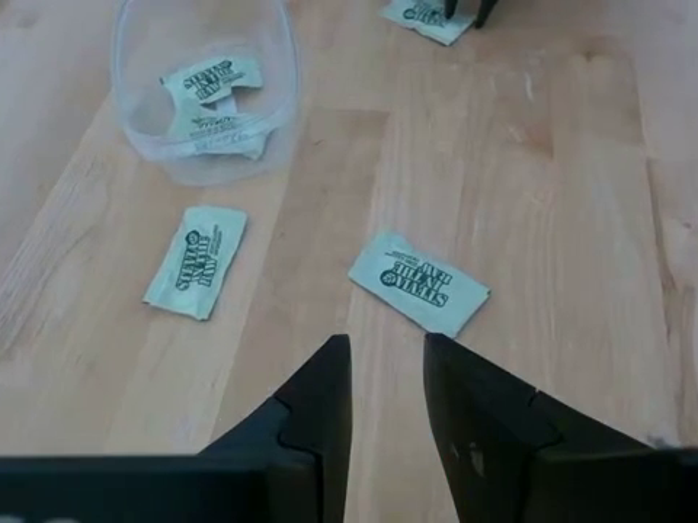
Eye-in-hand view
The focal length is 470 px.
Question: Relative to the gripper in the camera image, which side does the green sachet at (182, 292) occupy, left or right?
A) left
B) right
Answer: A) left

Question: Which side of the frame, right or left, would you cut away to lose the green-white paper Truvia sachet at (425, 288) while keeping the green sachet at (182, 292)?
A) right
B) left
Answer: A) right

